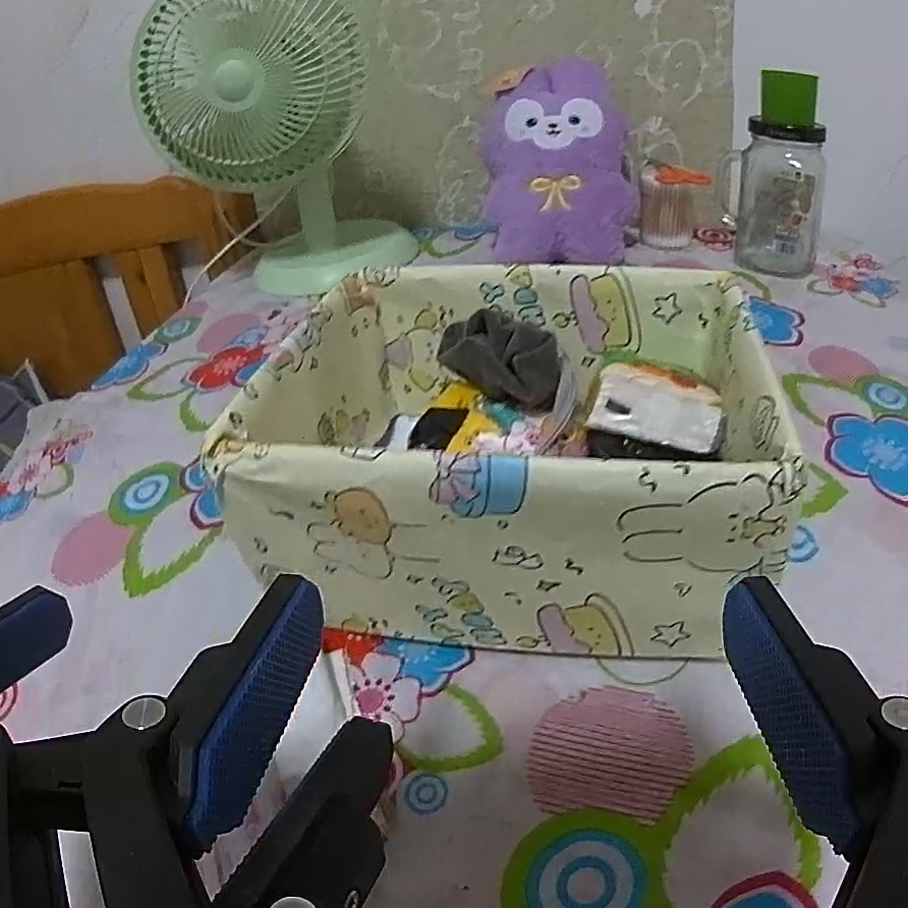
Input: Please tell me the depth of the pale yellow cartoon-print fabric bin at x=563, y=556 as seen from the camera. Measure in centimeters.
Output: 19
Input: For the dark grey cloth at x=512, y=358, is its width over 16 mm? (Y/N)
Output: Y
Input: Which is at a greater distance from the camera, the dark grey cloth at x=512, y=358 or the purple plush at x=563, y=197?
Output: purple plush
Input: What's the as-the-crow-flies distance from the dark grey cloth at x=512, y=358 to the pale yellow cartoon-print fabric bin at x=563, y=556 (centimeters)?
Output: 10
